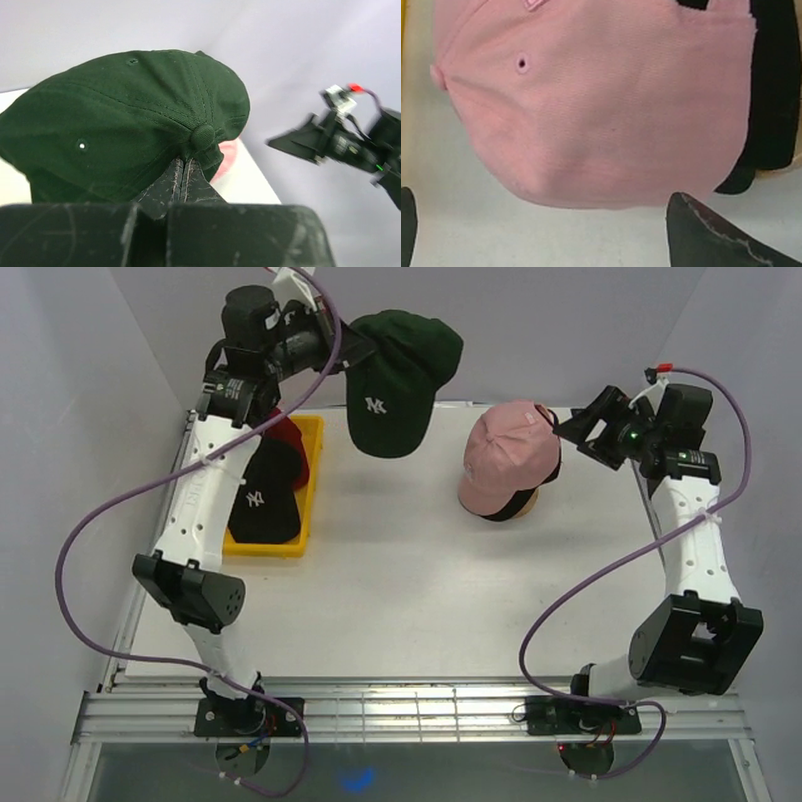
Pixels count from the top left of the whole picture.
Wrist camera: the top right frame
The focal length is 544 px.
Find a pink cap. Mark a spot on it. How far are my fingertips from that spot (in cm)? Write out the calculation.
Where the fingertips would meet: at (540, 202), depth ≈ 14.9 cm
Pink cap: at (591, 65), depth ≈ 20.1 cm
Forward = object depth - fingertip depth = 20.1 - 14.9 = 5.2 cm
Right of the fingertips ≈ 1.7 cm
Down from the fingertips ≈ -4.5 cm
Distance = √(forward² + right² + down²) = √(5.2² + 1.7² + (-4.5)²) = 7.1 cm
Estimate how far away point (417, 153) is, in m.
0.651
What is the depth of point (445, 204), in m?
0.609
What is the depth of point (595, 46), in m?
0.199
